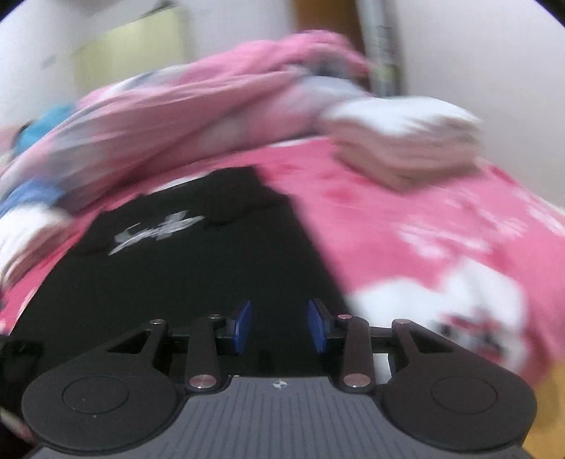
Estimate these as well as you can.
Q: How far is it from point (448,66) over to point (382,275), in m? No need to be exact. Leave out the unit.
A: 1.57
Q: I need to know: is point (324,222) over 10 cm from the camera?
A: Yes.
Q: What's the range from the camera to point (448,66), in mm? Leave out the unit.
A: 1033
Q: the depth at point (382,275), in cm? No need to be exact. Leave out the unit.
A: 23
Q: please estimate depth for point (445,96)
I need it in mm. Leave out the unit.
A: 1168
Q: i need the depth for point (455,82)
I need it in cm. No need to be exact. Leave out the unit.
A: 104
